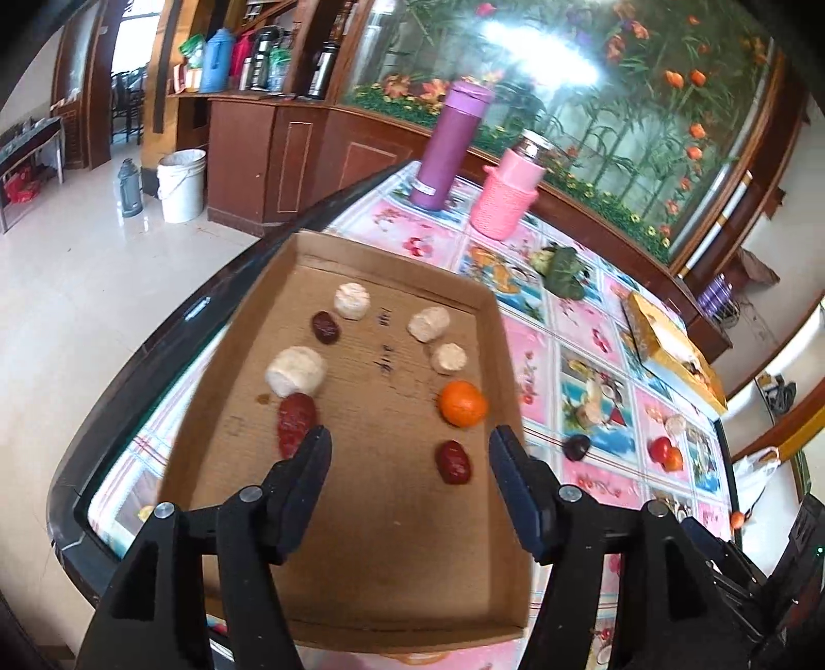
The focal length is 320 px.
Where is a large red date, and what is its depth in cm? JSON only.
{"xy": [296, 413], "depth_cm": 17.6}
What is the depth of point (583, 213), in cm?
113.2
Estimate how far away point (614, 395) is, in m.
0.336
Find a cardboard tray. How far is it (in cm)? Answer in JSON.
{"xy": [405, 562], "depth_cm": 16.0}
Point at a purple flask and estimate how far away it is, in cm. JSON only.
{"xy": [465, 105], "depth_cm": 35.0}
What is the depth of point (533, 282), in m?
0.438
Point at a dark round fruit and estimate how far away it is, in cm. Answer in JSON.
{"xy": [325, 327], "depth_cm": 23.8}
